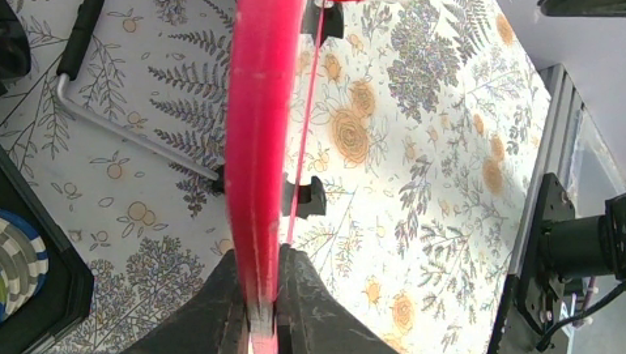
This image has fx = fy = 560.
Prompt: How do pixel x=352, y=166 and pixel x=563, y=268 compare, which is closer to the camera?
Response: pixel x=352, y=166

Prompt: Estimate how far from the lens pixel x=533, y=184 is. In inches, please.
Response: 26.0

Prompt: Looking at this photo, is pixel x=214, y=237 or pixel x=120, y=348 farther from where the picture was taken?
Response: pixel x=214, y=237

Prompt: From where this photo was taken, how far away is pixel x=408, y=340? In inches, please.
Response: 17.0

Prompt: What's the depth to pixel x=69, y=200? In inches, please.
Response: 10.6

